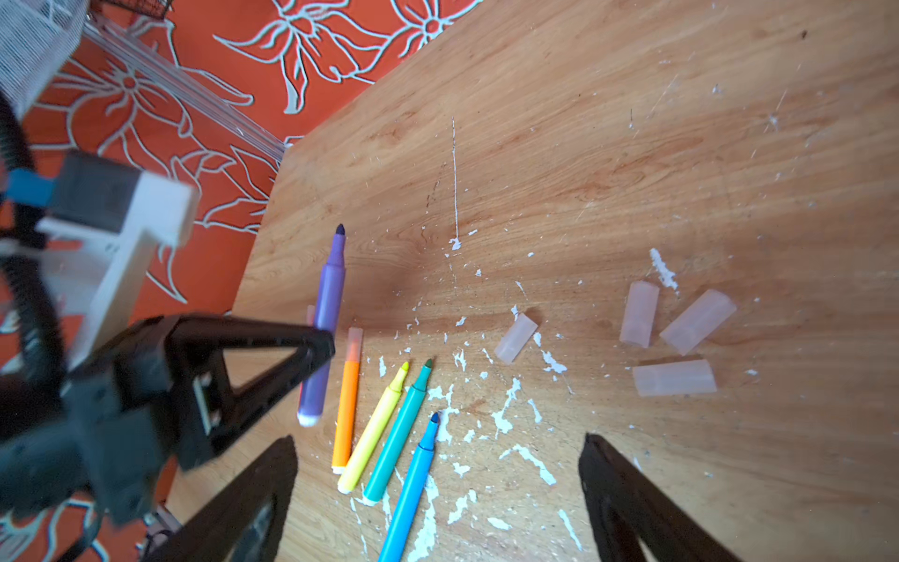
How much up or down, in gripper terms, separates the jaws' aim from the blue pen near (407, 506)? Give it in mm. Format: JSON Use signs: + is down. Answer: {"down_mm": 172}
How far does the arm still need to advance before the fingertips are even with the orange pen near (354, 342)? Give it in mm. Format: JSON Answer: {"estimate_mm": 222}
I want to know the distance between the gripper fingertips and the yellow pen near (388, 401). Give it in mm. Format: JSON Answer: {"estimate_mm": 213}
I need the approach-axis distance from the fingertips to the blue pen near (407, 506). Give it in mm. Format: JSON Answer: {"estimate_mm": 81}
